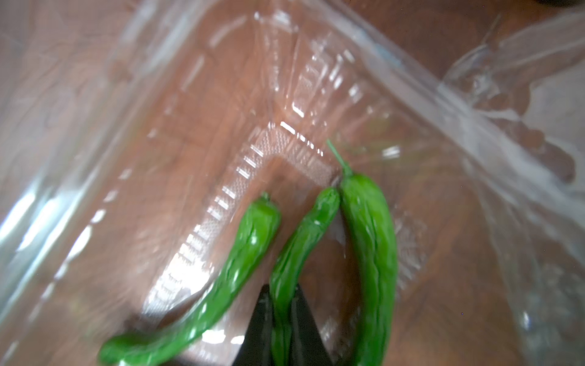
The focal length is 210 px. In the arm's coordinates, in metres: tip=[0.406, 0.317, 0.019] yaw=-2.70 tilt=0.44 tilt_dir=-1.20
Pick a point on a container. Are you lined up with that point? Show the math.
Container: pixel (214, 103)
Where the gripper would land: (287, 298)
Offset right in the picture ≈ -0.033 m
Offset up in the picture ≈ 0.083 m
Picture right, in the arm's axes = (cos(yaw), sin(yaw)) = (cos(-2.70), sin(-2.70)) = (-0.904, -0.427)
Picture up, in the arm's axes = (-sin(yaw), cos(yaw)) = (0.427, -0.904)
Move = offset right × picture right + offset up × picture up = -0.033 × (-0.904, -0.427) + 0.083 × (0.427, -0.904) = (0.065, -0.061) m
New position = tip + move = (0.406, 0.317) + (0.065, -0.061) = (0.471, 0.256) m
Length of the move = √(0.065² + (-0.061)²) = 0.089 m
Lined up (within 0.02 m)? 0.089 ≥ 0.02, so no
